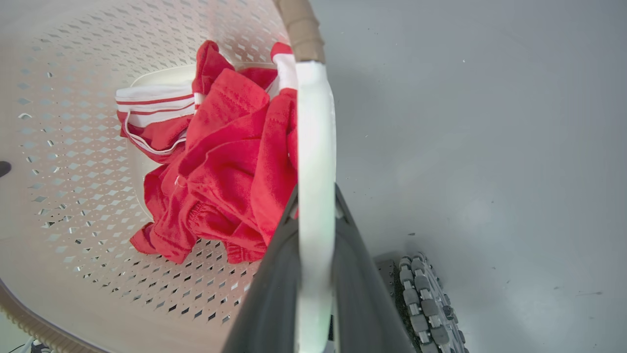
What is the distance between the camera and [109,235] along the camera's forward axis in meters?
0.26

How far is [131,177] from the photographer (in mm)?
295

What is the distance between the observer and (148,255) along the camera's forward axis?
0.26 m

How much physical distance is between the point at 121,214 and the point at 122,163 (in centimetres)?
6.2

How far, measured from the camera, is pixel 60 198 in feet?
0.80

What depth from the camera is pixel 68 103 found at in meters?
0.24

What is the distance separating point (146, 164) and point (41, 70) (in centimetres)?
12.9

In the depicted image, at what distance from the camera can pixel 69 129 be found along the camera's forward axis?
0.826 feet

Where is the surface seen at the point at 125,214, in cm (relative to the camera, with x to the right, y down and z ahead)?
(-21.8, 4.8, 28.0)

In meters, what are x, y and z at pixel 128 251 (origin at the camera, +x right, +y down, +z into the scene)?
(-0.200, 0.085, 0.259)

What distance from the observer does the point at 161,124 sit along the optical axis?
268mm

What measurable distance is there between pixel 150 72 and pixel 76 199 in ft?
0.53

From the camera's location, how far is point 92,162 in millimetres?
271

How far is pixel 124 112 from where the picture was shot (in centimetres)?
27.7

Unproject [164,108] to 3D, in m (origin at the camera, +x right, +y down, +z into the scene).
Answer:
(-0.165, -0.074, 0.270)
